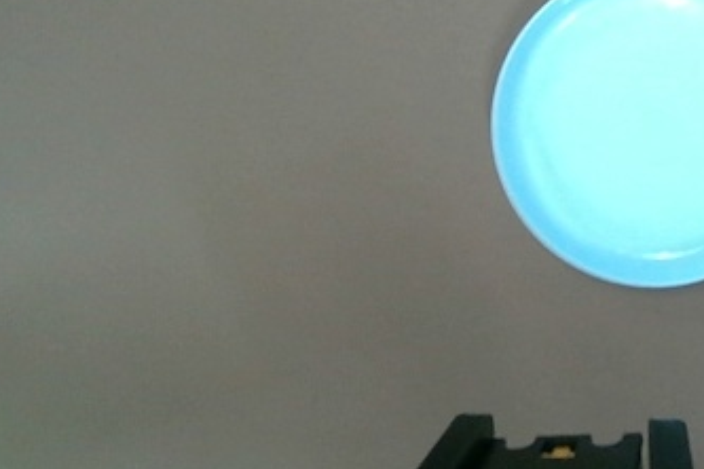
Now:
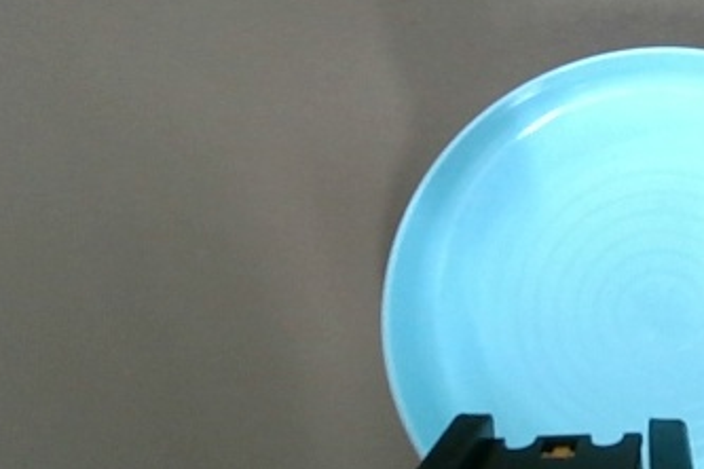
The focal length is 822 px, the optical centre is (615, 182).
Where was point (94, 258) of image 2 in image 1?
[329, 139]
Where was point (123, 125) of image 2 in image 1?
[336, 59]
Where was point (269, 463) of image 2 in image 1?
[440, 248]
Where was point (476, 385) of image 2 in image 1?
[552, 182]
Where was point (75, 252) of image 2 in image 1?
[318, 137]
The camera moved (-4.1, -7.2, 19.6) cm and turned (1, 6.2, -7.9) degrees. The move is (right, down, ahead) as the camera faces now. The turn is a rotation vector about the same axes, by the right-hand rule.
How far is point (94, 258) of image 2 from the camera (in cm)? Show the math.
Match in image 1: (329, 139)
Lens distortion: small
Corrected for the turn = (329, 139) rotated by (-1, -6.2, 7.9) degrees = (234, 105)
Disparity in y = 105 - 258 = -153 px
Pixels from centre = 105 - 182 = -77 px
Depth = (focal length × move down - pixels from centre × move ahead) / disparity = (822 × (-7.2) - (-77) × 19.6) / (-153) = (-5918.4 - (-1509.2)) / (-153) = -4409.2 / (-153) = 28.8 cm
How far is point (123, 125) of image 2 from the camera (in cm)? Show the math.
Match in image 1: (336, 59)
Lens distortion: small
Corrected for the turn = (336, 59) rotated by (-1, -6.2, 7.9) degrees = (254, 24)
Disparity in x = 254 - 123 = 131 px
Pixels from centre = 254 - 615 = -361 px
Depth = (focal length × move right - pixels from centre × move ahead) / disparity = (822 × (-4.1) - (-361) × 19.6) / 131 = (-3370.2 - (-7075.6)) / 131 = 3705.4 / 131 = 28.3 cm
